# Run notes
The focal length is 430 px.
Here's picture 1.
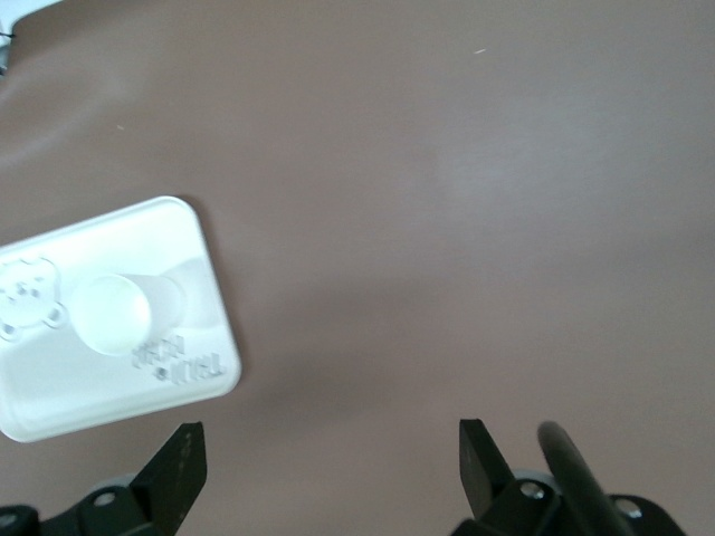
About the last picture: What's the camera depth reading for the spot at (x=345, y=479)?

462 mm

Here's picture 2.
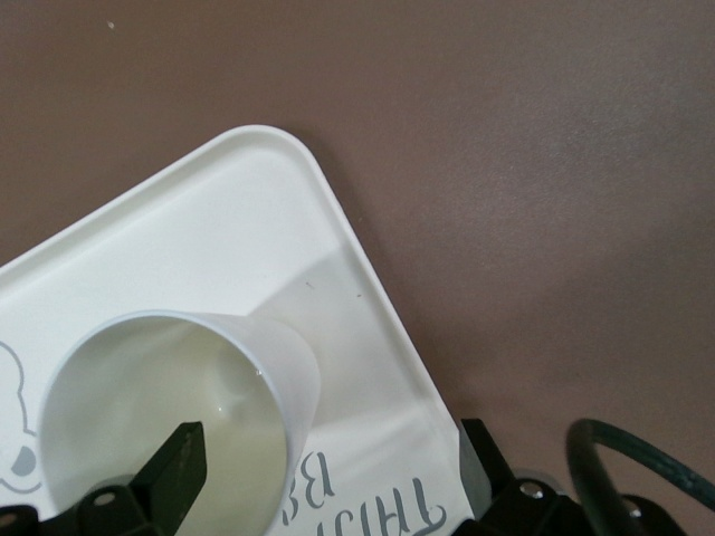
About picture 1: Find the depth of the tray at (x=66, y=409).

495 mm

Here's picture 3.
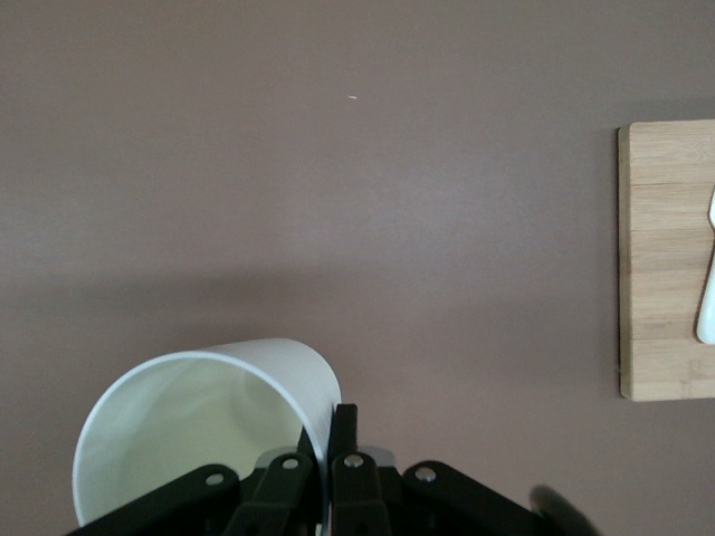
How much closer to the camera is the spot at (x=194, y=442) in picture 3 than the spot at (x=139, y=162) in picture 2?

39 mm

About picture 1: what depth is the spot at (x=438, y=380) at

440 mm

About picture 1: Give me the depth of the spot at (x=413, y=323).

439 mm

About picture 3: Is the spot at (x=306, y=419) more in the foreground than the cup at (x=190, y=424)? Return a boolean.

true

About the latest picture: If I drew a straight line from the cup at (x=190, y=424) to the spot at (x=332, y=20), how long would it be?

321 mm

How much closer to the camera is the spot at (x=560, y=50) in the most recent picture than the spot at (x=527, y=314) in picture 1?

65 mm

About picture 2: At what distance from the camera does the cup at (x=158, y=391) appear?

169 mm

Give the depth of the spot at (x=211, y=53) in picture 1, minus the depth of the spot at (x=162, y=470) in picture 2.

323 mm

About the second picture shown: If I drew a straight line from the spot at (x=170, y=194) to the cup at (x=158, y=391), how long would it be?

94 mm

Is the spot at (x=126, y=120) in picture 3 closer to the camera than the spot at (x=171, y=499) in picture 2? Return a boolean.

false

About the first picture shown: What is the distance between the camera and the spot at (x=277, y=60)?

433 mm

